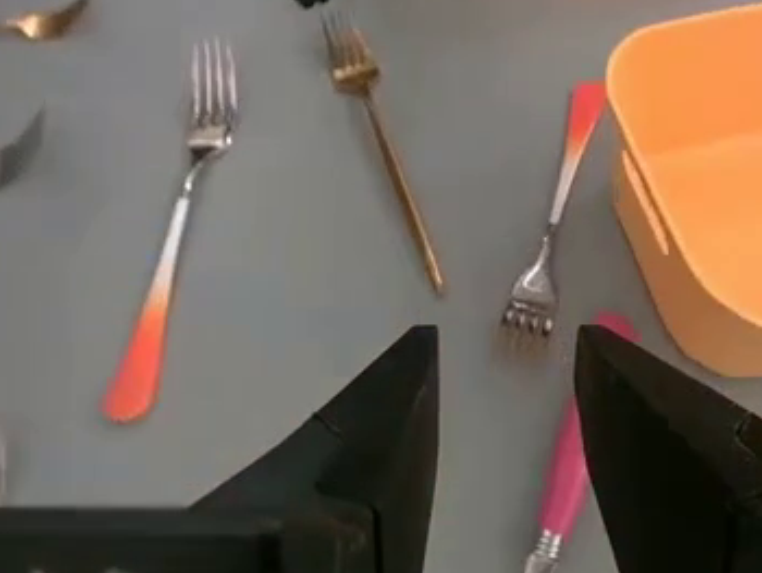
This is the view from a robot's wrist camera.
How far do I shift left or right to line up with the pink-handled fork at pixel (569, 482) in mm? right by 30
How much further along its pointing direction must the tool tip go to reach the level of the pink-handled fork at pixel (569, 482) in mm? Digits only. 124
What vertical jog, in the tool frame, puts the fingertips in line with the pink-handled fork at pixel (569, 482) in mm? down by 122
